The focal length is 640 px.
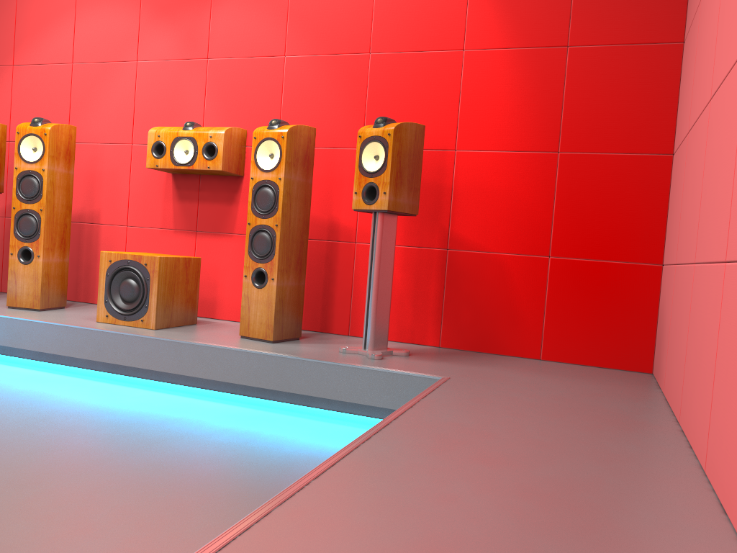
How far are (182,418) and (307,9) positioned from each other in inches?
89.3

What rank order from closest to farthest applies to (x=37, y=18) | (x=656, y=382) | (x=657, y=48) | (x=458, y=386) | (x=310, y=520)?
(x=310, y=520), (x=458, y=386), (x=656, y=382), (x=657, y=48), (x=37, y=18)

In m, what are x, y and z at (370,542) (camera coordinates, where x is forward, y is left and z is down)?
(1.02, 0.00, 0.42)

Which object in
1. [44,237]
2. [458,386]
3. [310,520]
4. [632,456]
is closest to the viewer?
[310,520]

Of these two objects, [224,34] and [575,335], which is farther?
[224,34]

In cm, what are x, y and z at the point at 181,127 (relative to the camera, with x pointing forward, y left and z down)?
(357, 105, -84)

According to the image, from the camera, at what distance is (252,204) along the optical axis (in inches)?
119

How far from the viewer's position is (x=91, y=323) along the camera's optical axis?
10.4ft

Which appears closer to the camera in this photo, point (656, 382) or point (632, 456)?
point (632, 456)

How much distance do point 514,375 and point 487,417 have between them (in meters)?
0.77

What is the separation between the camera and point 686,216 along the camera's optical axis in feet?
7.40

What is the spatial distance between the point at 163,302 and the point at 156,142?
970 mm

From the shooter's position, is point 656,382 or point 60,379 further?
point 60,379

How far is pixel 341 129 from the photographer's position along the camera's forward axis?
11.2 feet

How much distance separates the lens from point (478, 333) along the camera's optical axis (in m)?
3.19

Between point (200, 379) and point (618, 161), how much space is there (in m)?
2.21

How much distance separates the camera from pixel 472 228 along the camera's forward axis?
3189 mm

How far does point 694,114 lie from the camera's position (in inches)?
89.5

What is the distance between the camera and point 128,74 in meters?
3.89

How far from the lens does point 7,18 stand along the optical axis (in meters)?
4.21

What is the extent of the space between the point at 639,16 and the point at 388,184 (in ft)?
4.64

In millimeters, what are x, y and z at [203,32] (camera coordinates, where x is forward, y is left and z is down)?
(3706, 959, -1419)

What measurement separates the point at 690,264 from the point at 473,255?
1.24 metres
